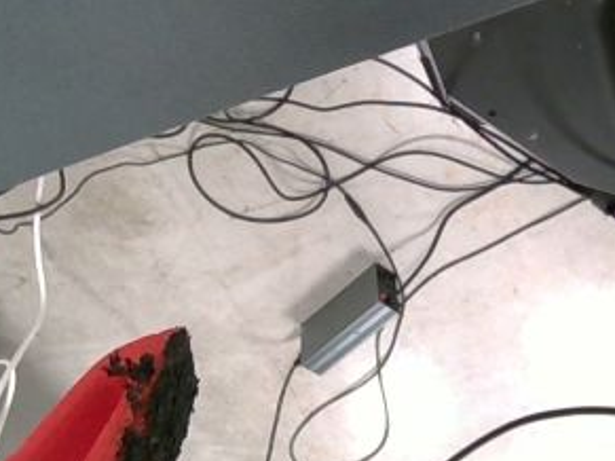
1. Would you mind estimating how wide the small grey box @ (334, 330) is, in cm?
Maybe 10.2 centimetres.
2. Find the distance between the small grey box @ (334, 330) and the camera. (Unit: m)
About 1.557 metres from the camera.
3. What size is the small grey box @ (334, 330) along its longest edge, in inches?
Around 9.5 inches long.
